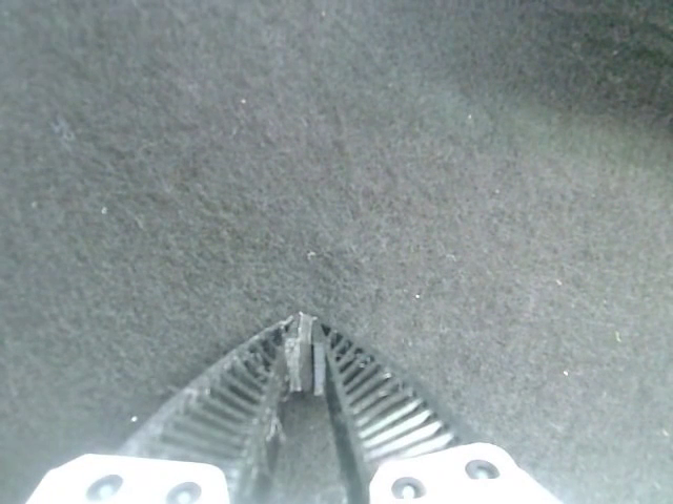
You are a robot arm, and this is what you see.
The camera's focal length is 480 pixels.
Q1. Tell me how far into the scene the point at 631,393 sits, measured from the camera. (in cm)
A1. 14.4

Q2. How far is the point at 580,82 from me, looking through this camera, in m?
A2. 0.136

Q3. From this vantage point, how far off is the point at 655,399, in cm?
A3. 14.5

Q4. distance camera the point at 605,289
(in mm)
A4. 141

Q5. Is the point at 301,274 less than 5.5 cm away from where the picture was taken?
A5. no

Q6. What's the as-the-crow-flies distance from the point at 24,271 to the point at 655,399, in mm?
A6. 183

